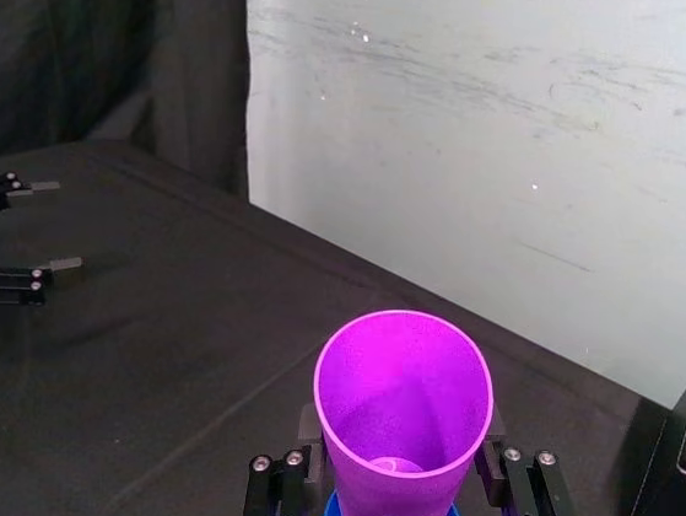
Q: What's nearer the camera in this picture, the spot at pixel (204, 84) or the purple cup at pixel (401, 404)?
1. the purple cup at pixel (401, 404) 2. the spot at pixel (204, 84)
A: 1. the purple cup at pixel (401, 404)
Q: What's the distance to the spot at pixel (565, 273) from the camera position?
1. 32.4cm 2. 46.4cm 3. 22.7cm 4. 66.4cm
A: 4. 66.4cm
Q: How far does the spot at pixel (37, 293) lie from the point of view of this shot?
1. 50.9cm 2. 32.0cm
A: 2. 32.0cm
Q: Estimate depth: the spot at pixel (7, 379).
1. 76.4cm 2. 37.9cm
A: 2. 37.9cm
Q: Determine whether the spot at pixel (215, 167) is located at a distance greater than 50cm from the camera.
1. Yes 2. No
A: 1. Yes
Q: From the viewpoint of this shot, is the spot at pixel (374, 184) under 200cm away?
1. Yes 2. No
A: 1. Yes
